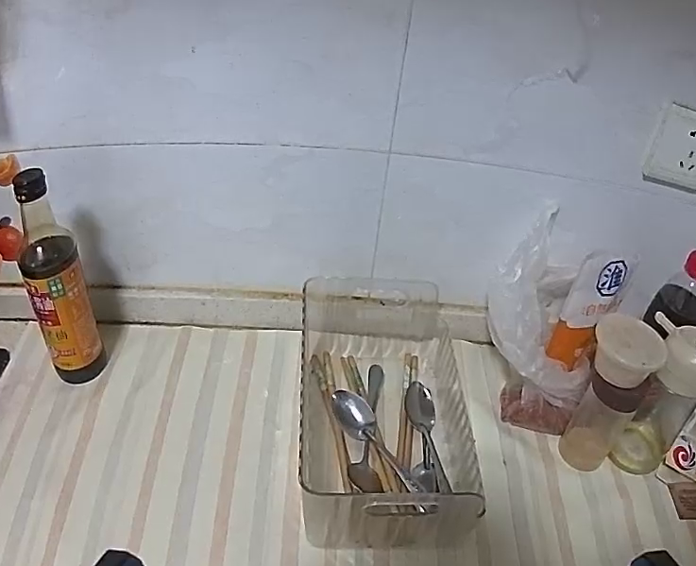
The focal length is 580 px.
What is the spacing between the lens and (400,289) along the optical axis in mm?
668

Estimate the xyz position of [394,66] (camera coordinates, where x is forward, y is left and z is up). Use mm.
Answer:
(505, -39, 199)

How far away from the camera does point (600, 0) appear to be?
1.465ft

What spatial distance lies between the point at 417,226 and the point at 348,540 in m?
0.327

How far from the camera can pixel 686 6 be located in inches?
17.13

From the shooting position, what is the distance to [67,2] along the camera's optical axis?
1.483ft

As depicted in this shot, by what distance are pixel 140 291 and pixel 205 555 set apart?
332 millimetres

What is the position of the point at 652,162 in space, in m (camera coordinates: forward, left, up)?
(0.542, -0.313, 0.137)

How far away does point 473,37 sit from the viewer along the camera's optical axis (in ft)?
1.581

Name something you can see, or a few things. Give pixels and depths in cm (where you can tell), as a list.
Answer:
- clear plastic bin (478, 500)
- soy bottle (59, 301): 53.2 cm

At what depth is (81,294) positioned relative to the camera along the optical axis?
0.554 metres

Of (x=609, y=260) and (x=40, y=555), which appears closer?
(x=40, y=555)

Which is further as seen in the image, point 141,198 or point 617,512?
point 141,198

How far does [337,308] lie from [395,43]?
12.29 inches

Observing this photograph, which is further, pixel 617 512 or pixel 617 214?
pixel 617 214

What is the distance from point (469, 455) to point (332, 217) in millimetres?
286

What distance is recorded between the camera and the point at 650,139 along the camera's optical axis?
53.0 centimetres

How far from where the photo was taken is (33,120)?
0.527m
